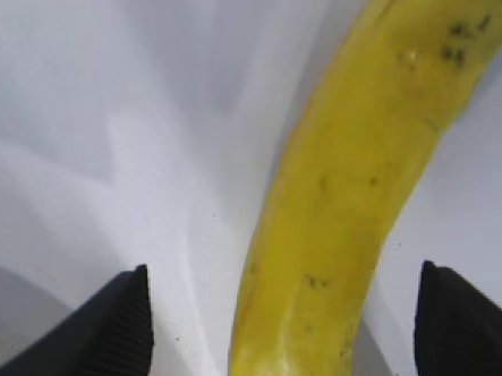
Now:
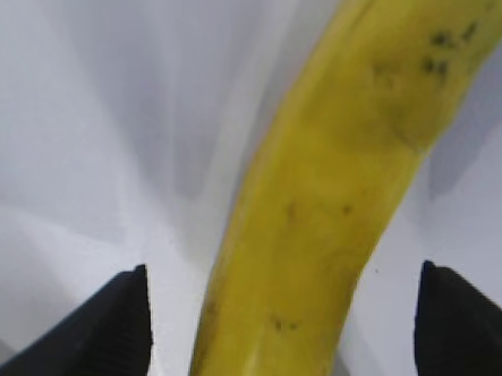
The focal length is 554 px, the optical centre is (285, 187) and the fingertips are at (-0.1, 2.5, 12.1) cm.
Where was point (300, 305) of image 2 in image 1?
[331, 265]
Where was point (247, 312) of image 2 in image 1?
[284, 270]
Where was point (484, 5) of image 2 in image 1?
out of view
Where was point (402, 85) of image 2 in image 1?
[424, 70]
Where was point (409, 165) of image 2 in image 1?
[429, 143]
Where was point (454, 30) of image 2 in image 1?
[471, 21]
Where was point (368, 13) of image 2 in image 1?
[394, 5]
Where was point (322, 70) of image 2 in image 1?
[353, 57]
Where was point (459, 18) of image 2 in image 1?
[475, 11]
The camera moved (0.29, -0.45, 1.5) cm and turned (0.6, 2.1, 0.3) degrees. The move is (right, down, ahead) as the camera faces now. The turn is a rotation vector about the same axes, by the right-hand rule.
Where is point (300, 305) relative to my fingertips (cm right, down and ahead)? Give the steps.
In image 1: (331, 265)
Lens distortion: small
Without the rotation = (331, 265) rotated by (-0.6, -2.1, -0.3) degrees = (311, 271)
Shift in y = 271 - 305 = -34 px
Pixels from centre = 271 - 187 = 84 px
Depth = (focal length × move down - pixels from centre × move ahead) / shift = (554 × (-0.45) - 84 × 1.5) / (-34) = (-249.3 - 126) / (-34) = -375.3 / (-34) = 11.0 cm
Right of the camera = (x - centre x) × depth / focal length = (300 - 285) × 11.0 / 554 = 0.3 cm
Down from the camera = (y - centre y) × depth / focal length = (305 - 187) × 11.0 / 554 = 2.3 cm
Offset = (right, down, depth) - fingertips = (0.3, 2.3, 11.0) - (-0.1, 2.5, 12.1) = (0.4, -0.2, -1.1) cm
If I closed now, would that point be between the fingertips? yes
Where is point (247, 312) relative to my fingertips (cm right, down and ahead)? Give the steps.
In image 1: (284, 270)
Lens distortion: small
Without the rotation = (284, 270) rotated by (-0.6, -2.1, -0.3) degrees = (264, 276)
Shift in y = 276 - 312 = -36 px
Pixels from centre = 276 - 187 = 89 px
Depth = (focal length × move down - pixels from centre × move ahead) / shift = (554 × (-0.45) - 89 × 1.5) / (-36) = (-249.3 - 133.5) / (-36) = -382.8 / (-36) = 10.6 cm
Right of the camera = (x - centre x) × depth / focal length = (247 - 285) × 10.6 / 554 = -0.7 cm
Down from the camera = (y - centre y) × depth / focal length = (312 - 187) × 10.6 / 554 = 2.4 cm
Offset = (right, down, depth) - fingertips = (-0.7, 2.4, 10.6) - (-0.1, 2.5, 12.1) = (-0.6, -0.1, -1.5) cm
If I closed now, would that point be between the fingertips? yes
